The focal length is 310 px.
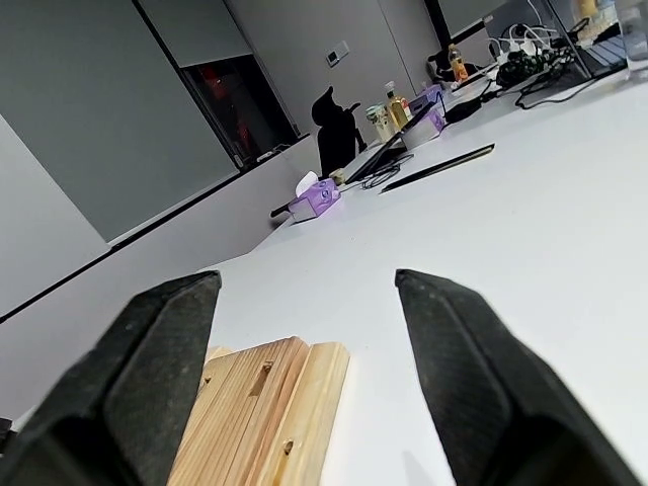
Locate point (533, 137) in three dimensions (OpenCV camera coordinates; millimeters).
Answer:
(338, -193, 482)

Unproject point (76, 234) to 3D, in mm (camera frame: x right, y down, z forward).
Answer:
(-989, -108, 1267)

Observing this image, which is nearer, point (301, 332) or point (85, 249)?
point (301, 332)

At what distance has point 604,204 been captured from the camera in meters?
0.266

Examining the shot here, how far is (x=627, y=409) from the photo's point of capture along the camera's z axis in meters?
0.140

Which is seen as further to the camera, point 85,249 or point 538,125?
point 85,249

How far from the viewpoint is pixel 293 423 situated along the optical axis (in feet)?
0.704

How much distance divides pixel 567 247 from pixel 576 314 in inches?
3.11

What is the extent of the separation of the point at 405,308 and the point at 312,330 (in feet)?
0.860

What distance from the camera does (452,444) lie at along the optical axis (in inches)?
2.71

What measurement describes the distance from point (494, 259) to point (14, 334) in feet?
4.876

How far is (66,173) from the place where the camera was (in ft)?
4.343

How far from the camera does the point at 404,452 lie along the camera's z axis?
0.591 feet

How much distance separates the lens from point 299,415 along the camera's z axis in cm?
21.8

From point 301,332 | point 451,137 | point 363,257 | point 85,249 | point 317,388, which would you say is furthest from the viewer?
point 85,249

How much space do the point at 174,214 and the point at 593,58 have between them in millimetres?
1607

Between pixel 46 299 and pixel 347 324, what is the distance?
133.9cm

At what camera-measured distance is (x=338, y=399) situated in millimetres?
238

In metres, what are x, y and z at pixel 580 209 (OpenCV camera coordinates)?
(0.238, -0.047, 0.278)

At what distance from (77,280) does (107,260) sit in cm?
13.3

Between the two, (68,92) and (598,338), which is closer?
(598,338)

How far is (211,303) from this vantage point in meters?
0.093

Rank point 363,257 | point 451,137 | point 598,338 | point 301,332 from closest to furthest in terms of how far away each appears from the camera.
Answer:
point 598,338 < point 301,332 < point 363,257 < point 451,137
